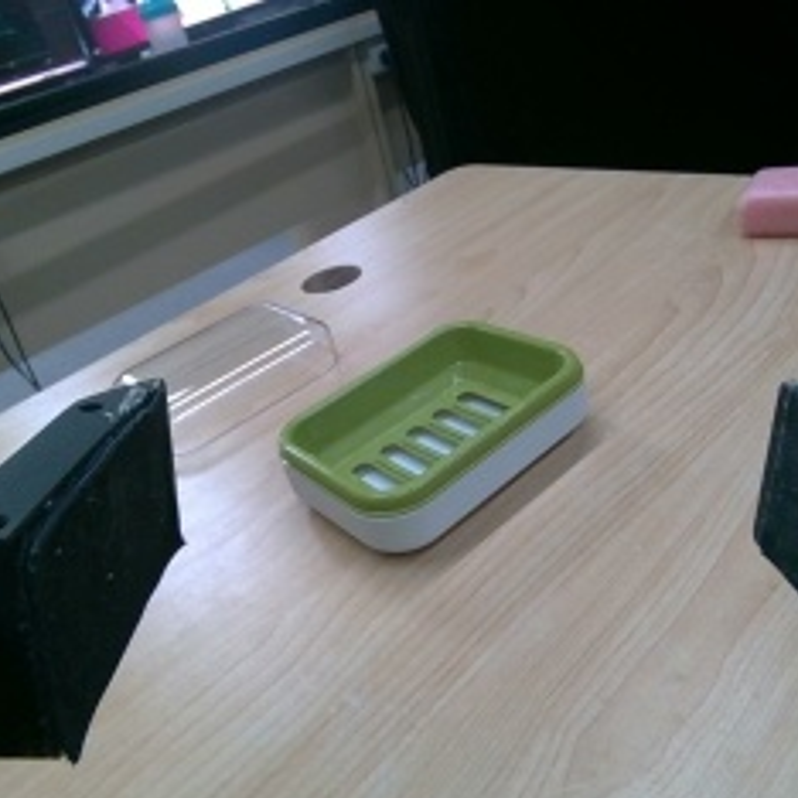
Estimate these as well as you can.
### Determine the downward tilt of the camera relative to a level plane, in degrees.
33

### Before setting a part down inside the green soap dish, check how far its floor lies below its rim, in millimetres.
27

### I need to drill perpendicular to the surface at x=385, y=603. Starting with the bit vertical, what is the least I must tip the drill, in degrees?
0

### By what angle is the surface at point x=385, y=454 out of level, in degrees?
0

